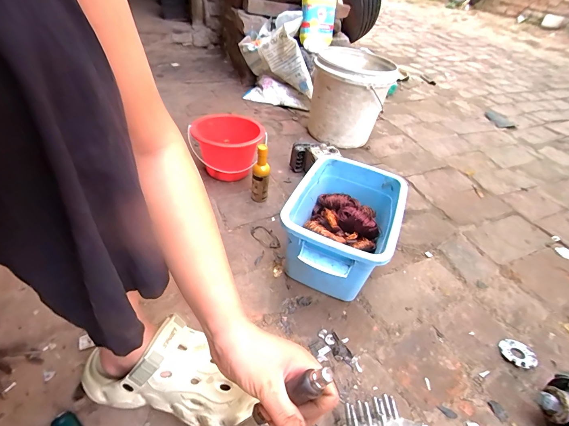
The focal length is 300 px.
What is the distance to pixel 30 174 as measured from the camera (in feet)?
0.63

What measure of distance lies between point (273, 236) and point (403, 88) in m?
1.35

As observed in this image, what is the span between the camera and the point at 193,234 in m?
0.32

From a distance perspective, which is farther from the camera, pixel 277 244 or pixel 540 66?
pixel 540 66

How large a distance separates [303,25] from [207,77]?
1.570 feet

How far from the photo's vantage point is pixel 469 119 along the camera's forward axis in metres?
1.37

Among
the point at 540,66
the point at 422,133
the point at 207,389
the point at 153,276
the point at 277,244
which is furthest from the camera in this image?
the point at 540,66

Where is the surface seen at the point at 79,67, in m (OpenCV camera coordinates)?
(-0.133, -0.094, 0.193)

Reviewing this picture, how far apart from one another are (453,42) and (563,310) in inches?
94.06

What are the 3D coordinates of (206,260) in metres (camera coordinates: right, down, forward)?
(-0.081, 0.048, 0.314)

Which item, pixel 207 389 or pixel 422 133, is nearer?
pixel 207 389

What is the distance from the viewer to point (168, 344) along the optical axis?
38.6 cm

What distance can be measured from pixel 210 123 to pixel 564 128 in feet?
4.98

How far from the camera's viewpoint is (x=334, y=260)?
0.51 metres

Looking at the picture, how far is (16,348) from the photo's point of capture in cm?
46.8

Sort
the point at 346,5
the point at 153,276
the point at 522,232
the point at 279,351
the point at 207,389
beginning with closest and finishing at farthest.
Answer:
the point at 279,351 < the point at 153,276 < the point at 207,389 < the point at 522,232 < the point at 346,5

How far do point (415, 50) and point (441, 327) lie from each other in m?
2.18

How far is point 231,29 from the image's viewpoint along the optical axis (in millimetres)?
1414

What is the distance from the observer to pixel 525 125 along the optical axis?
137.8 centimetres

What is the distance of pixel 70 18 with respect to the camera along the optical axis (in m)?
0.18

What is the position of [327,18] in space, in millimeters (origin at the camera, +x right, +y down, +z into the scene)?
(176, -795, 1215)

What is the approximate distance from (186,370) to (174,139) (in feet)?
0.92

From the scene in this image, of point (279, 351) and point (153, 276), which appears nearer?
point (279, 351)
